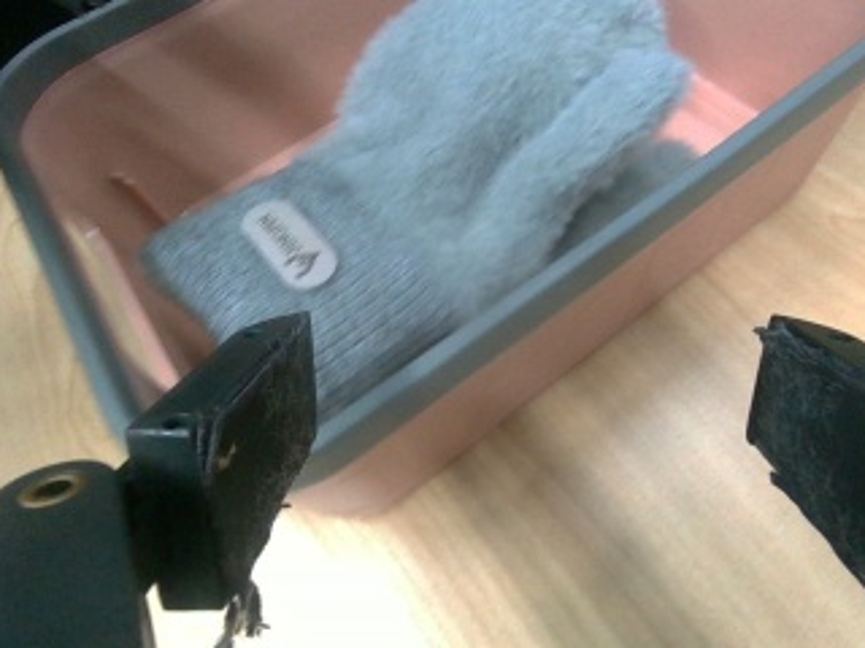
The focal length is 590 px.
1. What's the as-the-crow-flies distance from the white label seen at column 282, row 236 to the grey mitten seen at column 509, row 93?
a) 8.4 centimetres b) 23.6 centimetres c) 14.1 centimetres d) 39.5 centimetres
a) 8.4 centimetres
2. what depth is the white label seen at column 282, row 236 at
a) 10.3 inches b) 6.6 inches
b) 6.6 inches
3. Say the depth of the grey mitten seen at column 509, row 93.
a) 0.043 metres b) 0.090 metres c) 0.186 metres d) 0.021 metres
c) 0.186 metres
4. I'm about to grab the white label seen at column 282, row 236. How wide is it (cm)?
1.6 centimetres.
